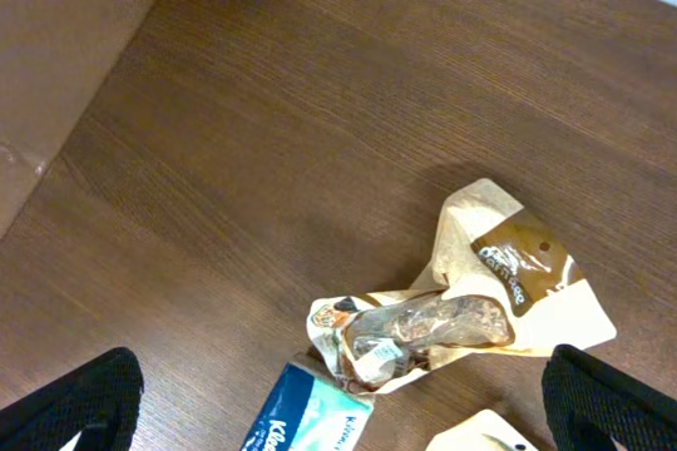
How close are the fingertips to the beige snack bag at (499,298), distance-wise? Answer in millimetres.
232 mm
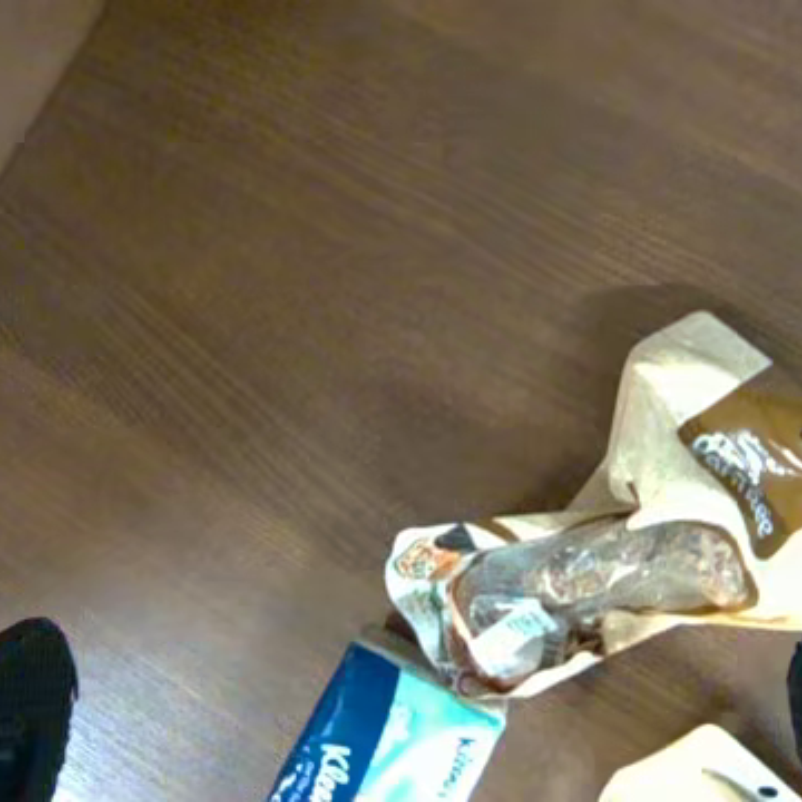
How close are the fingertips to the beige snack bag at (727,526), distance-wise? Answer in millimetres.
234 mm
